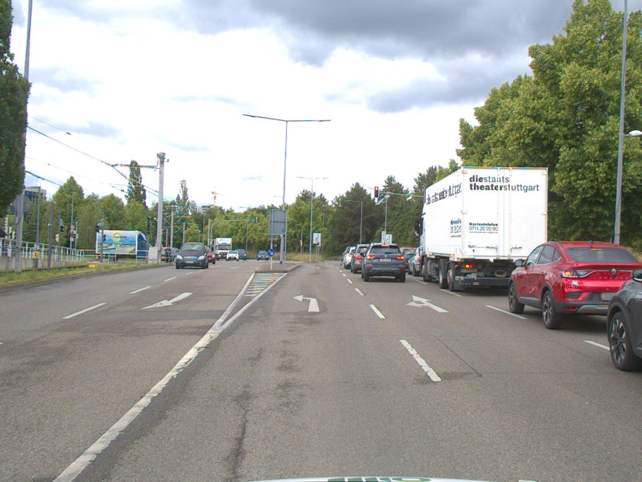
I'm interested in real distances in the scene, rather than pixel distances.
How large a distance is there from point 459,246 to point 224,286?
26.9 feet

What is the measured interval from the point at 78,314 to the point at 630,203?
76.1 ft

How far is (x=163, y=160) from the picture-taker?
49423mm

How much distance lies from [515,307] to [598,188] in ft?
46.8

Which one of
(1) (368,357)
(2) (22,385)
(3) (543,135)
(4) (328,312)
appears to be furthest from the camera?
(3) (543,135)

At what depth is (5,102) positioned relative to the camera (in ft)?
63.9

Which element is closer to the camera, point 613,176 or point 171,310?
point 171,310

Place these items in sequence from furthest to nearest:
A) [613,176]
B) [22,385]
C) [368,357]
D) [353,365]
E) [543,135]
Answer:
1. [543,135]
2. [613,176]
3. [368,357]
4. [353,365]
5. [22,385]

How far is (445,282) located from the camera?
73.4 feet

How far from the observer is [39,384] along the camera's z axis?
23.0 ft

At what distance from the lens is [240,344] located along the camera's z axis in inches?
375

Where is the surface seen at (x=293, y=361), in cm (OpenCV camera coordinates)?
(-36, 147, 831)

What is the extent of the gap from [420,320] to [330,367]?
5262 mm

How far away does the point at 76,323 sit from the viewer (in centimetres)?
1195

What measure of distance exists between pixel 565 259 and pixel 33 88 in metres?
17.0

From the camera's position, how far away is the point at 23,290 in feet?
64.7

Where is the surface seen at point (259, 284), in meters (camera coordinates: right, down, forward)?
(-2.26, 1.53, 23.83)

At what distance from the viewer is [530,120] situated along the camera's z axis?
27.3m

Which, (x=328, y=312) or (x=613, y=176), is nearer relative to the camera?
(x=328, y=312)

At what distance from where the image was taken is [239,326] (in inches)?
459

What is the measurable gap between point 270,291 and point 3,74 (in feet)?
32.1

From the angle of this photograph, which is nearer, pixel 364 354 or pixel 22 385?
pixel 22 385

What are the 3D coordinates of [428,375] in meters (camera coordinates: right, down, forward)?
(1.24, 1.47, 7.44)
